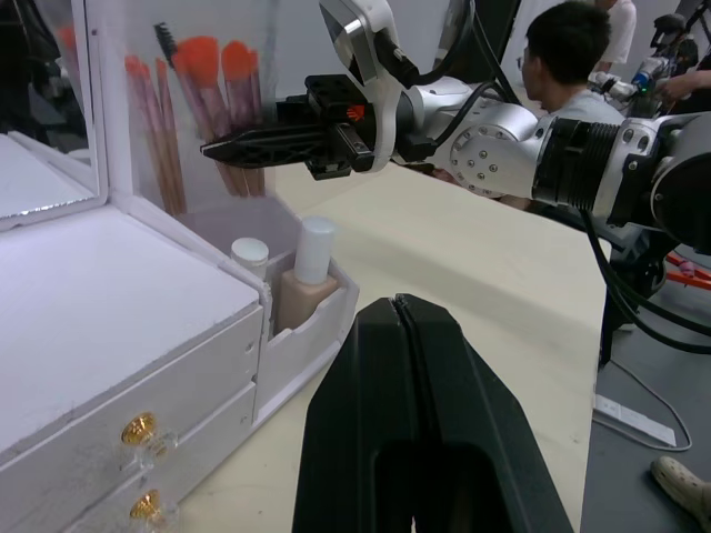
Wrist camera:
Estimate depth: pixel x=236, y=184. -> 30.6 cm
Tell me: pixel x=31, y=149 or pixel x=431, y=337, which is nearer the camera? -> Pixel x=431, y=337
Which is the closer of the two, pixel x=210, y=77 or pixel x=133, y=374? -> Pixel x=133, y=374
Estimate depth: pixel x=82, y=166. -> 24.6 cm
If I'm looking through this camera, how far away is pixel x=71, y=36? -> 21.1 cm
